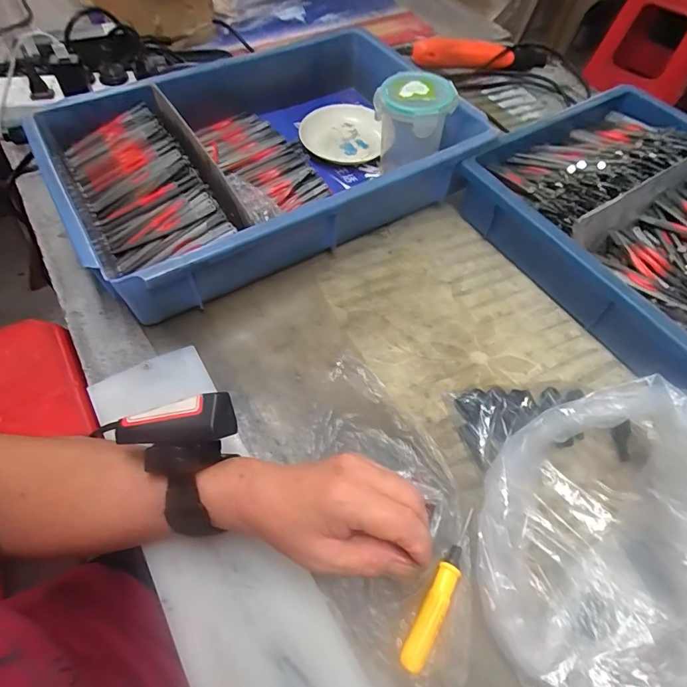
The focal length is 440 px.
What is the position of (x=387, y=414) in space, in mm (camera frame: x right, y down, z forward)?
(37, 60, 368)

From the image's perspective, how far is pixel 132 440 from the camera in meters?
0.277

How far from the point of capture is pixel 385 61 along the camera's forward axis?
25.15 inches

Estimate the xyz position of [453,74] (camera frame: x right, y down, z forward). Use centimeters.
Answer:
(17.0, -41.4, 67.2)

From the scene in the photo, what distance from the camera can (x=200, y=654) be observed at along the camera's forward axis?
0.279 meters

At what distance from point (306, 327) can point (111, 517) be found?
0.226 metres

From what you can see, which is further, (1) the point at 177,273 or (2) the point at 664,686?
(1) the point at 177,273

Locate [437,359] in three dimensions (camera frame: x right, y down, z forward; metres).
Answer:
(0.089, 0.015, 0.413)

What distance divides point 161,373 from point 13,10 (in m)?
0.895

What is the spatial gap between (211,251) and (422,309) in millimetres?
209

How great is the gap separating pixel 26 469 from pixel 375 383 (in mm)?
250

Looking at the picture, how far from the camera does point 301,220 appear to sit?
0.400 meters

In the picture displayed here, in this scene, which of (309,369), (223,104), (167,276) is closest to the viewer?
(167,276)

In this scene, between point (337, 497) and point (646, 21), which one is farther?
point (646, 21)

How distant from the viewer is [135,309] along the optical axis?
0.388 metres

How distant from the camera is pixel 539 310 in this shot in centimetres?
45.4

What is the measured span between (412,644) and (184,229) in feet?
1.216

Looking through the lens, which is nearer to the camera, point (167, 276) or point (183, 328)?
point (167, 276)

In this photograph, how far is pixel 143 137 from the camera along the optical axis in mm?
467

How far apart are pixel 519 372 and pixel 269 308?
9.83 inches

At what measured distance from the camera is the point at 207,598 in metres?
0.294

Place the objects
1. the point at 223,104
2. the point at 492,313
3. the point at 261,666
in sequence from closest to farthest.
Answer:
the point at 261,666 → the point at 492,313 → the point at 223,104

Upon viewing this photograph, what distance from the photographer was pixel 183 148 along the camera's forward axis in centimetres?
48.1
